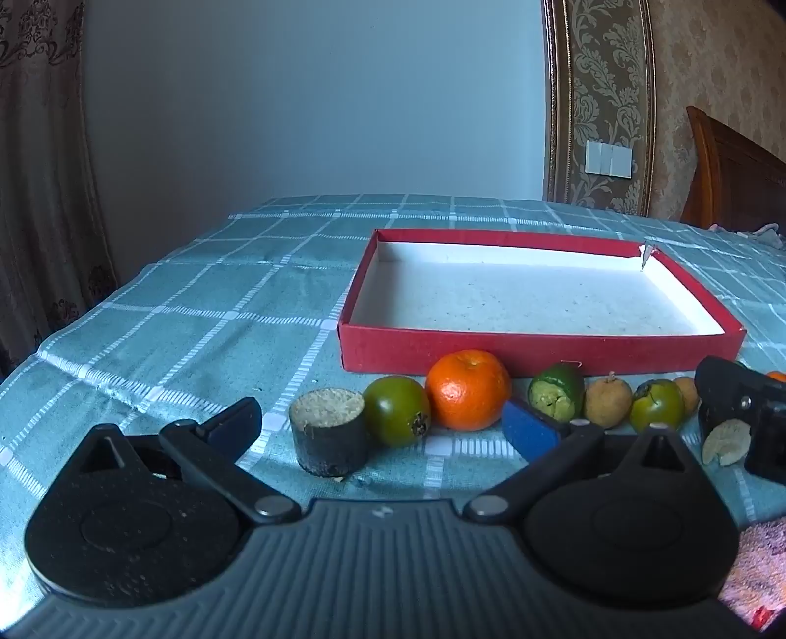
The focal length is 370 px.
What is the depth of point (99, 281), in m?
0.839
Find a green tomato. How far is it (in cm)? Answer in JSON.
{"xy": [659, 400], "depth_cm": 14.6}
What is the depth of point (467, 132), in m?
0.814
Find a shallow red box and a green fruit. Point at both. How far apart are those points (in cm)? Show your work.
Shallow red box: at (536, 300), depth ≈ 29.3 cm
Green fruit: at (397, 413), depth ≈ 16.0 cm
Gap across the image ≈ 13.7 cm
Depth gap = 29.3 - 16.0 = 13.3 cm
Total distance = √(gap across the image² + depth gap²) = √(13.7² + 13.3²) = 19.1 cm
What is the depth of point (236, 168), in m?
0.824
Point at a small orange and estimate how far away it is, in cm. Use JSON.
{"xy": [467, 387], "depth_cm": 16.8}
